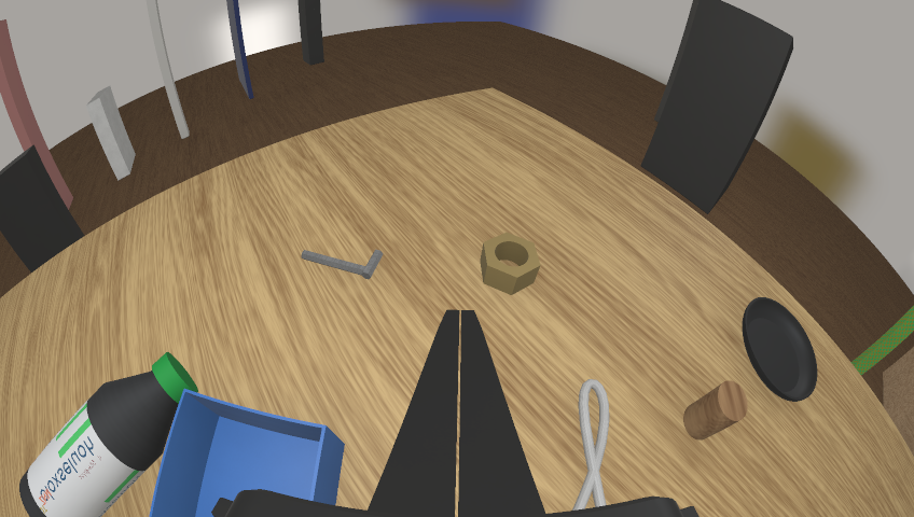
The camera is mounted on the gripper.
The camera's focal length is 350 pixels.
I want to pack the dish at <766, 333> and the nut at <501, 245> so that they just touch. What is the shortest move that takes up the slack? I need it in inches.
7.5 inches

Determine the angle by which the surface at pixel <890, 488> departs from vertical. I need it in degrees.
90 degrees

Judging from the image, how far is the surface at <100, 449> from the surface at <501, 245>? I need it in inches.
11.6 inches

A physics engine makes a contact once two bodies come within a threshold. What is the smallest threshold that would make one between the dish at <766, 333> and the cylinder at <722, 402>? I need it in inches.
2.4 inches

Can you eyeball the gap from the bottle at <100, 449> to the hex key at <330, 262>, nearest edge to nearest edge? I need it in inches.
4.8 inches

